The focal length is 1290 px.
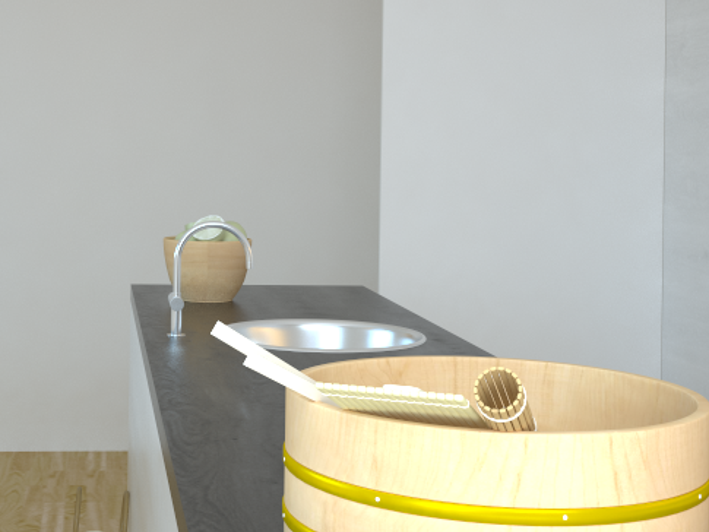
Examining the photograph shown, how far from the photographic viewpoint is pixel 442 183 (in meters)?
4.32

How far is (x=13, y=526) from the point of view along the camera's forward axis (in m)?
4.41

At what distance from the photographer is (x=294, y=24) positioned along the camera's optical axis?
5.53 meters

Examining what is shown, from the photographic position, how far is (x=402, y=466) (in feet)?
3.46

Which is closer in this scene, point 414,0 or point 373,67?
point 414,0

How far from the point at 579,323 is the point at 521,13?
105 cm

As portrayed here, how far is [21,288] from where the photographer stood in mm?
5401

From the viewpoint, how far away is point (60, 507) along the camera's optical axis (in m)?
4.66

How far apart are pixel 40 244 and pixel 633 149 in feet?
8.12

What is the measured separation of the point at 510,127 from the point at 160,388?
2.65 meters

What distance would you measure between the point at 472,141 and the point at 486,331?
630 mm

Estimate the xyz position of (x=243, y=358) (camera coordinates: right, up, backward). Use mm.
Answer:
(-186, -154, -2182)

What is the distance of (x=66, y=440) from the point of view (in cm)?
550

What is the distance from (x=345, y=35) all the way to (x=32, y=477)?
2255 mm

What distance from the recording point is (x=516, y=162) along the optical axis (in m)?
4.36

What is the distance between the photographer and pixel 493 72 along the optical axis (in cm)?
432

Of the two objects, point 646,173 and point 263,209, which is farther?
point 263,209

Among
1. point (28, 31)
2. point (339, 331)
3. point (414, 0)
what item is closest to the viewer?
point (339, 331)

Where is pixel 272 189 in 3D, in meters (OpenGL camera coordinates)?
(-0.35, 0.33, -5.57)

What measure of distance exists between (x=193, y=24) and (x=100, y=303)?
126 cm

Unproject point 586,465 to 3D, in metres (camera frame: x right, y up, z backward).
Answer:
(0.18, -0.15, -1.04)

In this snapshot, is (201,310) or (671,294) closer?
(201,310)

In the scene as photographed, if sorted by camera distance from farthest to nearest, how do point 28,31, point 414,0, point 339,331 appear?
1. point 28,31
2. point 414,0
3. point 339,331
